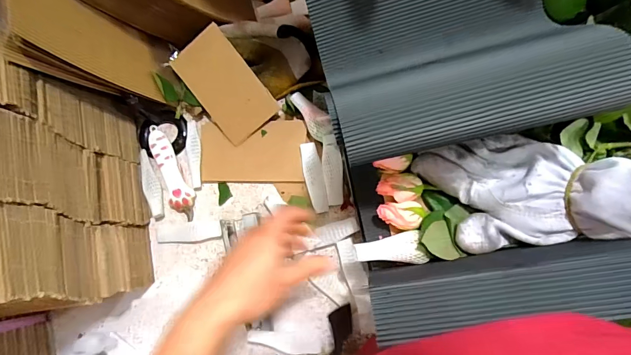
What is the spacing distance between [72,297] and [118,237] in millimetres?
96

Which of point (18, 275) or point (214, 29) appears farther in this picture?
point (214, 29)

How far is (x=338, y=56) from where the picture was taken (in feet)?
1.172

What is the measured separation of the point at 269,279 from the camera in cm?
32.0

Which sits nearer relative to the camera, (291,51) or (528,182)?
(528,182)

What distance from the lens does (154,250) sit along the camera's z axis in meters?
0.495

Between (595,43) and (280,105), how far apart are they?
13.08 inches

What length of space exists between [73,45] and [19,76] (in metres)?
0.058

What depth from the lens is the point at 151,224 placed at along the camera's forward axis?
1.643 ft

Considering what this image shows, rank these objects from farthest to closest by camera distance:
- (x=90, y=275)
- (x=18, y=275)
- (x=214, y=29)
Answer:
(x=214, y=29)
(x=90, y=275)
(x=18, y=275)

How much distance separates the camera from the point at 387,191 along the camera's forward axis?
0.375 metres

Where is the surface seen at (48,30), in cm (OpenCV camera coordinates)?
(-24.7, -13.6, 34.5)

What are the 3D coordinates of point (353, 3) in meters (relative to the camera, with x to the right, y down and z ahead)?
(0.035, -0.157, 0.337)

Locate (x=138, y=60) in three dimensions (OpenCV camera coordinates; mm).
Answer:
(-215, -143, 455)

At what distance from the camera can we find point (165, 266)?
493 mm

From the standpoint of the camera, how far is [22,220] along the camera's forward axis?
318 mm

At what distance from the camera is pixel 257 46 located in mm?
482

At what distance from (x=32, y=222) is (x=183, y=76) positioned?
0.246 m

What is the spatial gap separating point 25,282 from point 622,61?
0.488 m

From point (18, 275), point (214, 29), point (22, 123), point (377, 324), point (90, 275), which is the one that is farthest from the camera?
point (214, 29)

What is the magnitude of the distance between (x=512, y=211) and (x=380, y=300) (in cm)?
17.2

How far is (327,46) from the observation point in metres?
0.356

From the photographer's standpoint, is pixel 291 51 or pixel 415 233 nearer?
pixel 415 233
